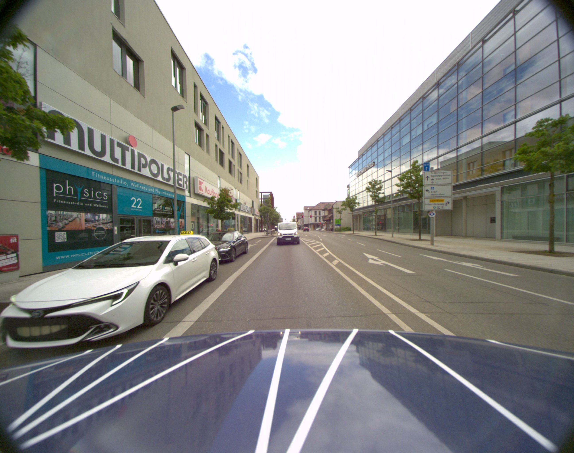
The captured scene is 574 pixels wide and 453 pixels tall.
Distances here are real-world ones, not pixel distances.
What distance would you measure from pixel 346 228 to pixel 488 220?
35252 millimetres

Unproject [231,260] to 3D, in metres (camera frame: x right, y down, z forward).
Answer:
(-2.59, 1.47, 9.24)

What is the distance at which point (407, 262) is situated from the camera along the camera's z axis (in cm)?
900

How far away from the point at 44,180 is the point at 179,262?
23.4 feet

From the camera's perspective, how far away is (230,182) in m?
30.0

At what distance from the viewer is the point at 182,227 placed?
16.3m

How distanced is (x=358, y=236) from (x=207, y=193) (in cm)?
2262

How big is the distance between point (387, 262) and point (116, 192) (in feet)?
44.6

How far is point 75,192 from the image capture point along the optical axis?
813cm

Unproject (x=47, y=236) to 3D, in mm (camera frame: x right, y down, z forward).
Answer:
(-8576, 280, 7175)

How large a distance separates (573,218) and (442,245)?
6.37 meters

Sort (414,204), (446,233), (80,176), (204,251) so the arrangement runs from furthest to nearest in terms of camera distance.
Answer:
1. (414,204)
2. (446,233)
3. (80,176)
4. (204,251)

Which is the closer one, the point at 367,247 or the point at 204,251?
the point at 204,251

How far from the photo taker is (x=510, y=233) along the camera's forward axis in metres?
15.2

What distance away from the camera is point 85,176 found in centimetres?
850

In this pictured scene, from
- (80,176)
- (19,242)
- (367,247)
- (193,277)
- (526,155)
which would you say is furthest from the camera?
(367,247)

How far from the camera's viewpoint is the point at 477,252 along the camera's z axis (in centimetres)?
1171

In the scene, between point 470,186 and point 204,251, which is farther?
point 470,186

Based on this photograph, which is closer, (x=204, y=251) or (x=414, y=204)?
(x=204, y=251)

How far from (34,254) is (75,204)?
2279 millimetres

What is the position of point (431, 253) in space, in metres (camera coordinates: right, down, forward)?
(8.88, 1.54, 12.52)

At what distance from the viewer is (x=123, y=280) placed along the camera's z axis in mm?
3271

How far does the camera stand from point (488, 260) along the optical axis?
9182 mm
